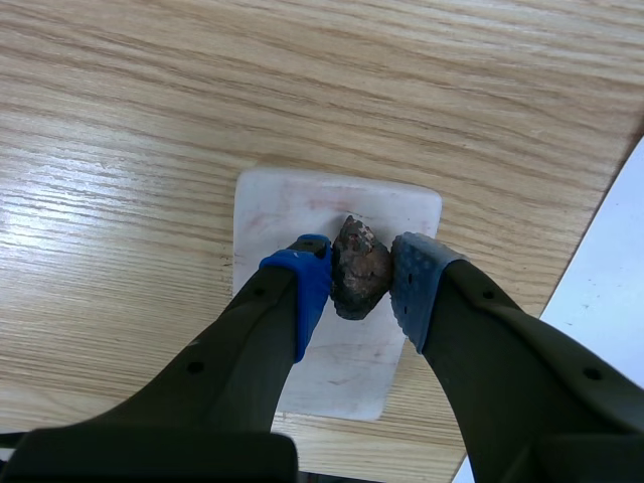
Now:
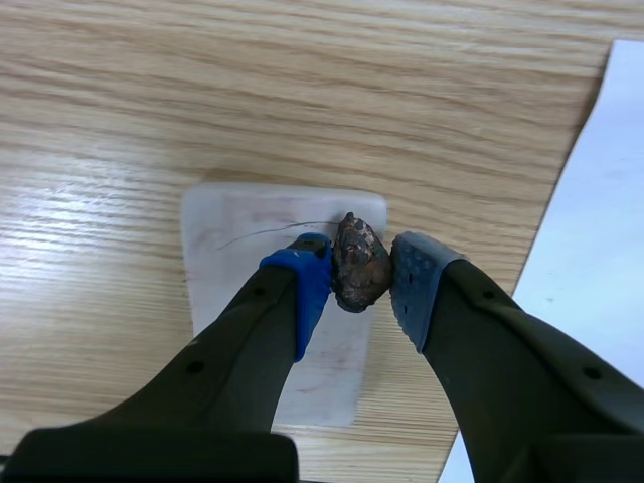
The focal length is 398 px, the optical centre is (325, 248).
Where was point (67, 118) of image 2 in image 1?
[128, 93]
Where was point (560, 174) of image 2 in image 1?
[612, 182]
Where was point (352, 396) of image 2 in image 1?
[383, 391]
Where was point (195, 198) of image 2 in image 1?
[254, 182]
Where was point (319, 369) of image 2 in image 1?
[354, 362]
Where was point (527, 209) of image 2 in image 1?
[575, 215]
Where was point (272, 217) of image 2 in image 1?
[328, 206]
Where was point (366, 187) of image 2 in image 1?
[420, 183]
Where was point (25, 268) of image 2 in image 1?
[65, 242]
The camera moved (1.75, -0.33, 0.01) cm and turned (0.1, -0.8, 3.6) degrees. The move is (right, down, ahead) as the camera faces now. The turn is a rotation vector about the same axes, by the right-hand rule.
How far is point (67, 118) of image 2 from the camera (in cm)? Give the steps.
In image 1: (128, 93)
Lens distortion: small
Corrected for the turn = (128, 93) rotated by (-0.1, 0.8, -3.6) degrees = (126, 107)
Disparity in x = 126 − 67 = 59 px
Pixels from centre = 126 − 325 = -199 px
Depth = (focal length × move right − pixels from centre × move ahead) ÷ disparity = (398 × 1.75 − (-199) × 0.01) ÷ 59 = (696.5 − (-1.99)) ÷ 59 = 698.49 ÷ 59 = 11.8 cm
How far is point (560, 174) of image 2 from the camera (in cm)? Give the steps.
In image 1: (612, 182)
Lens distortion: small
Corrected for the turn = (612, 182) rotated by (-0.1, 0.8, -3.6) degrees = (616, 164)
Disparity in x = 616 − 560 = 56 px
Pixels from centre = 616 − 325 = 291 px
Depth = (focal length × move right − pixels from centre × move ahead) ÷ disparity = (398 × 1.75 − 291 × 0.01) ÷ 56 = (696.5 − 2.91) ÷ 56 = 693.59 ÷ 56 = 12.4 cm
